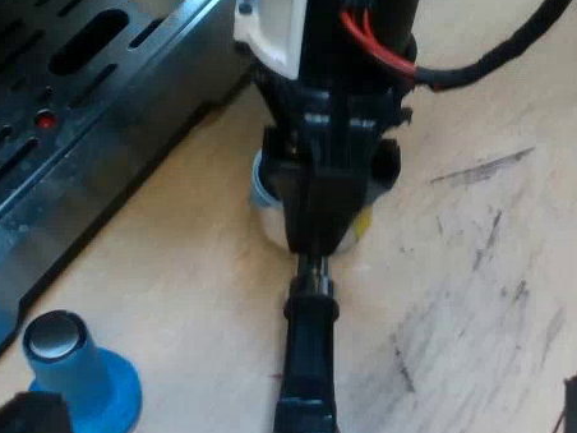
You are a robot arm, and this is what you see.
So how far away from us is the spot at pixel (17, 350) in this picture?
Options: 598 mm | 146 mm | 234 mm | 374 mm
374 mm
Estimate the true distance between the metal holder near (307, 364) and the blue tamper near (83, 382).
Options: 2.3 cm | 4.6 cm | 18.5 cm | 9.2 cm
9.2 cm
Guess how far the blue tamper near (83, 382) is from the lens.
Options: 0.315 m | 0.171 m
0.315 m
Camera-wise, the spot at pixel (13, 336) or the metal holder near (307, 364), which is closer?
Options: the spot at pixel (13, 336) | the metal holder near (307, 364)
the metal holder near (307, 364)
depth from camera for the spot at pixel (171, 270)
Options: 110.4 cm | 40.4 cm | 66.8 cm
40.4 cm
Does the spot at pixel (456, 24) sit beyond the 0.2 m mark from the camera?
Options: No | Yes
Yes
